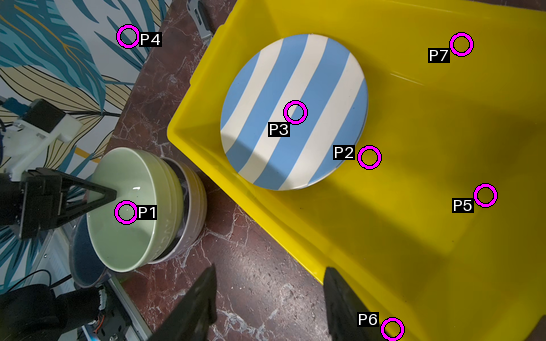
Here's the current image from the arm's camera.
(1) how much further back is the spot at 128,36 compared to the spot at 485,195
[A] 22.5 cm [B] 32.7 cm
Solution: [B]
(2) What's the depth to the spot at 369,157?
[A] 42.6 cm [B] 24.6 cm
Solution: [B]
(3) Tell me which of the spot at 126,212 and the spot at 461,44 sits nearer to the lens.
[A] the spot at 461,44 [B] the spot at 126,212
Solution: [A]
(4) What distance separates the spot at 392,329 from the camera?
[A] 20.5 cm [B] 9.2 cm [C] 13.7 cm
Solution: [C]
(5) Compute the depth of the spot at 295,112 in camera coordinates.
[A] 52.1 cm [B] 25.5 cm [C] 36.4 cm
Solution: [B]
